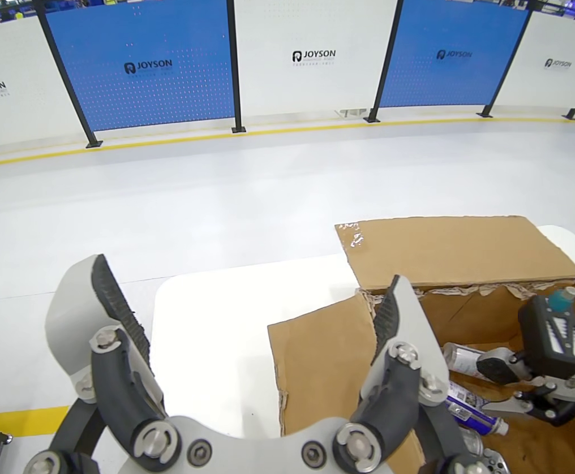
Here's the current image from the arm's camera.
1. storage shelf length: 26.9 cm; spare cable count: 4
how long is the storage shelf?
26.9 cm
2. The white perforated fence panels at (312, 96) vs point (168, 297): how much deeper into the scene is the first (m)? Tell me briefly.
Around 2.34 m, I think.
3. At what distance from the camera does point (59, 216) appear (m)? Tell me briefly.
I'd estimate 1.67 m.
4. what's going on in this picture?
a robot gripper is held over a white table beside an open cardboard box with bottles or cans in it, with blue and white panels across the floor behind.
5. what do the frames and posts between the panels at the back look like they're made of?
black metal, by the look of it
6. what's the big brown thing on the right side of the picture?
it's an open cardboard box with its flaps folded out.
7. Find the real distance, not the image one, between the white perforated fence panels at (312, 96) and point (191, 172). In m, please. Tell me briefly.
It comes to 1.46 m.
